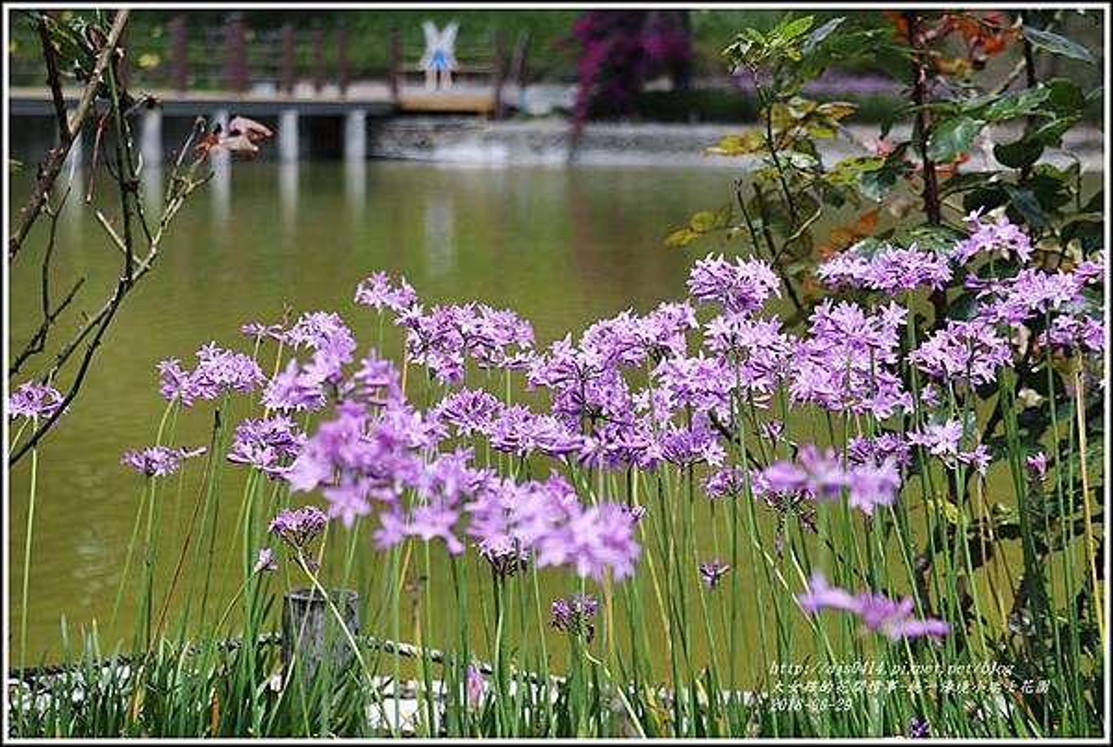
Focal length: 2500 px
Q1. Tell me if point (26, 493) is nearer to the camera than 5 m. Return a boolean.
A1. True

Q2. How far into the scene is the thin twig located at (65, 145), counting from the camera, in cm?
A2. Approximately 181.4 cm.

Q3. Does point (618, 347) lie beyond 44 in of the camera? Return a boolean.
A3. True

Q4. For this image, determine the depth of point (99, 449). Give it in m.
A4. Approximately 2.420 m.

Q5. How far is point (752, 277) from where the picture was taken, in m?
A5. Approximately 1.806 m.

